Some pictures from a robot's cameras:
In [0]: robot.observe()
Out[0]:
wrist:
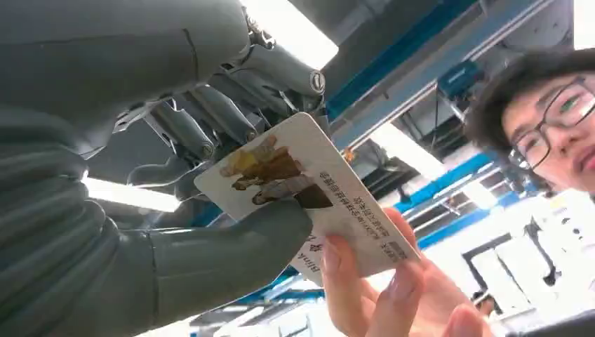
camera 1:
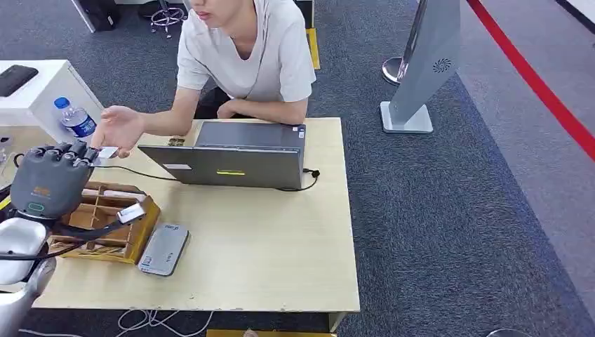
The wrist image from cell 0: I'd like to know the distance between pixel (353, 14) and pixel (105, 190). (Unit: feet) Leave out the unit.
7.2
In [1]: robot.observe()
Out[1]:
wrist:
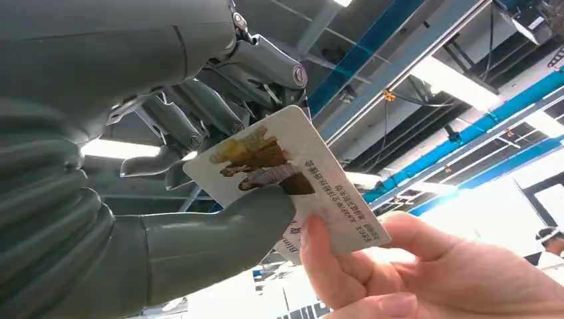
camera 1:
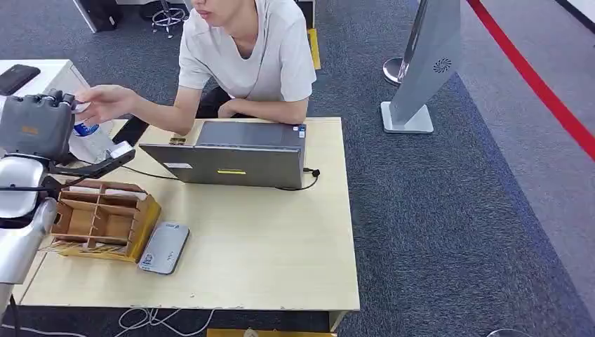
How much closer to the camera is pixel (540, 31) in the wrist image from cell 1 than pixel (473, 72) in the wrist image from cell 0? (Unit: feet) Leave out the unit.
1.2
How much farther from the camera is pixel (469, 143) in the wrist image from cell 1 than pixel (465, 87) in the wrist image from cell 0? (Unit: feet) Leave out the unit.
5.7
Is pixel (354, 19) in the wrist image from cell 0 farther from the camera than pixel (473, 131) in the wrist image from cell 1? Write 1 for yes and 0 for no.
0
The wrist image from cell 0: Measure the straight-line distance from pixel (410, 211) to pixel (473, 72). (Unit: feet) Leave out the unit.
8.7
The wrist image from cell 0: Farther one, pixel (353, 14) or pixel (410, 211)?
pixel (410, 211)
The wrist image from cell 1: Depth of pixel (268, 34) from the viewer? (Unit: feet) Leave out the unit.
7.3
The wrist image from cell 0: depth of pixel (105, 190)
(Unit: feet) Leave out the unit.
7.3
